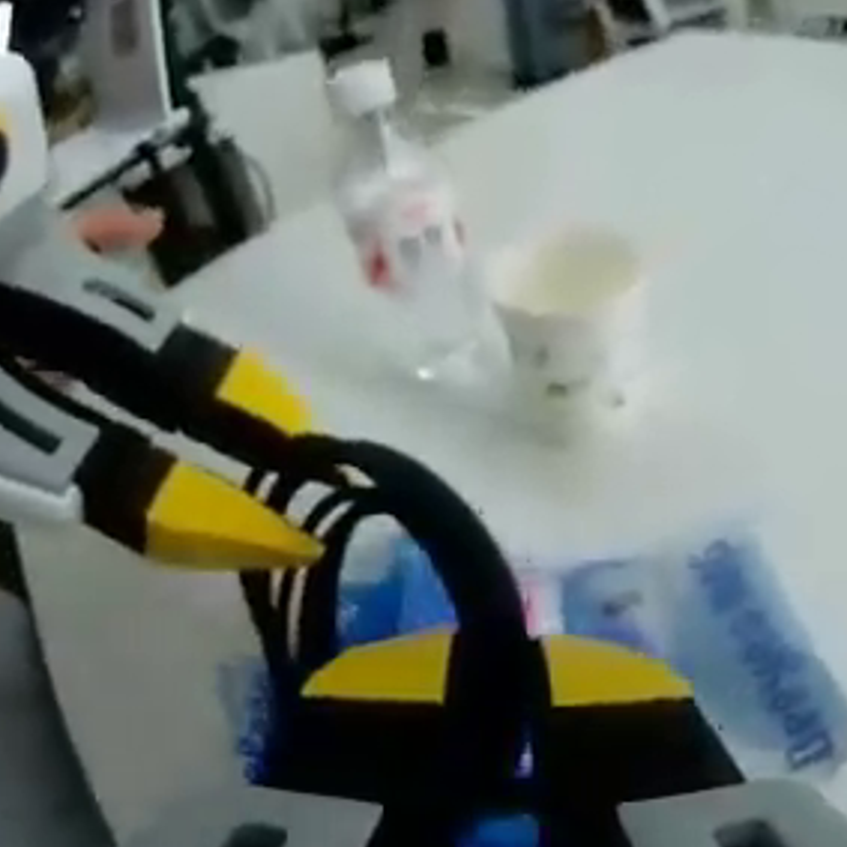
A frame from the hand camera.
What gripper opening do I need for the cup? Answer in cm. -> 6.1 centimetres.
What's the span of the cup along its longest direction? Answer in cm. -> 9.5 centimetres.
